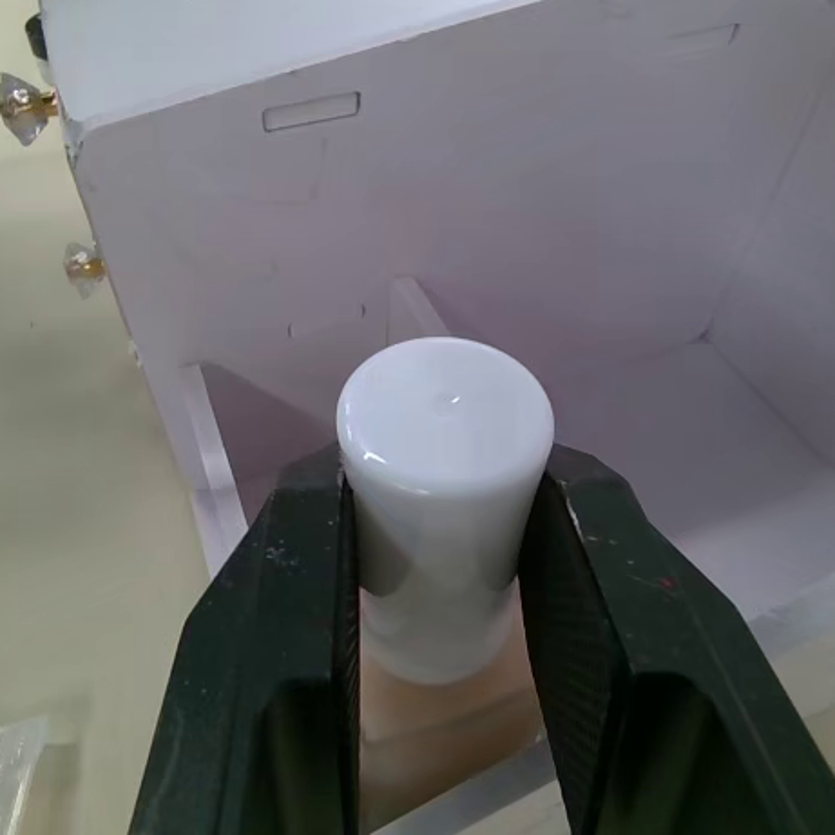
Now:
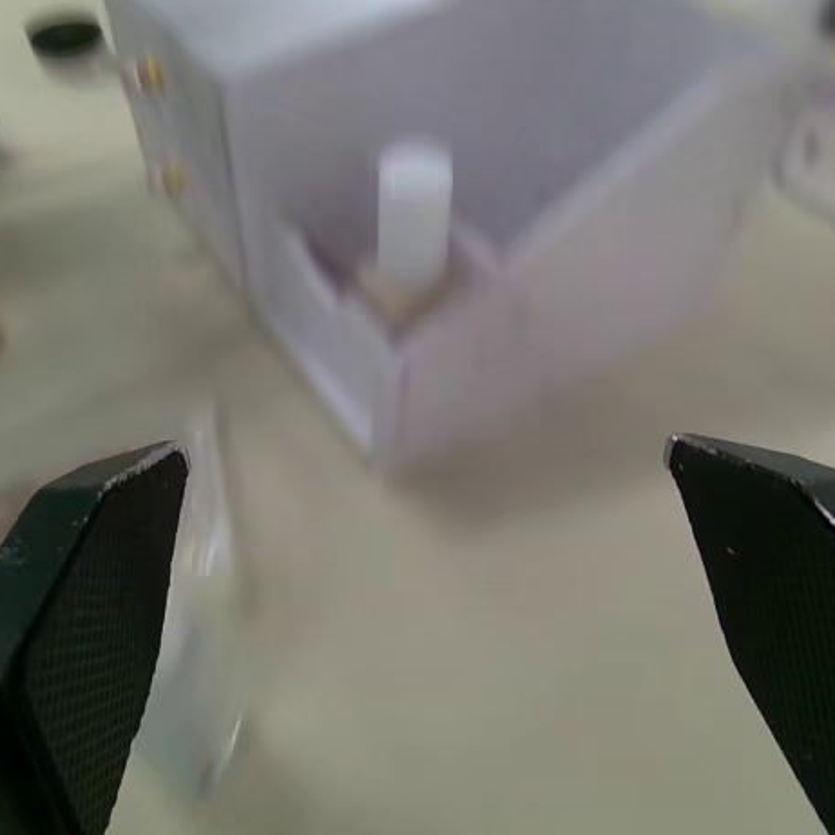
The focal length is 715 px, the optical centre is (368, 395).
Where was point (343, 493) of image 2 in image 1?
out of view
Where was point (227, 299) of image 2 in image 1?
[159, 470]
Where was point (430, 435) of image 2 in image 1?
out of view
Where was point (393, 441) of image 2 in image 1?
out of view
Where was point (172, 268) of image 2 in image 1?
[98, 396]
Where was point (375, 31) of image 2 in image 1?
[433, 61]
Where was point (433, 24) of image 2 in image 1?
[561, 55]
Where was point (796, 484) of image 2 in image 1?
on the gripper
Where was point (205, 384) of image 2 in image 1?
[67, 645]
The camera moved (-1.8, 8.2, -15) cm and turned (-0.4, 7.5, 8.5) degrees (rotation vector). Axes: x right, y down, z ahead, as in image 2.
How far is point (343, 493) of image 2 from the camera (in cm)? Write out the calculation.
Same point in image 1: out of view, so can't triangulate
Depth by eye ~ 28.5 cm
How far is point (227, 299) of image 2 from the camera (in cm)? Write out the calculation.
Same point in image 1: (159, 470)
Lens distortion: small
With the camera's turn undone = (159, 470) rotated by (0.4, -7.5, -8.5) degrees = (67, 507)
Disparity in y = 507 - 299 = 208 px
Pixels from centre = 507 - 395 = 112 px
Depth = (focal length * move down - pixels from centre * move ahead) / disparity = (715 * 8.2 - 112 * (-15)) / 208 = (5863 - (-1680)) / 208 = 7543 / 208 = 36.3 cm
